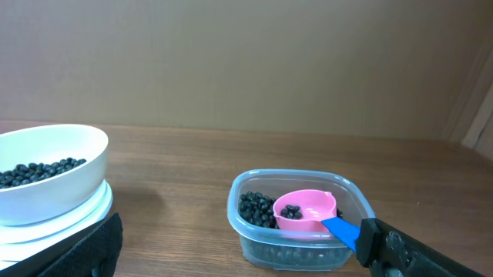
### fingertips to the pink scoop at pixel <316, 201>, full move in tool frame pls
right by 9.2 centimetres / down by 13.6 centimetres / forward by 18.7 centimetres

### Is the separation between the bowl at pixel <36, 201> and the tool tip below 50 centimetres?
yep

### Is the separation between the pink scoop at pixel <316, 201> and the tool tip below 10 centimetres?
nope

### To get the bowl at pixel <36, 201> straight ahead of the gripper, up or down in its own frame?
down

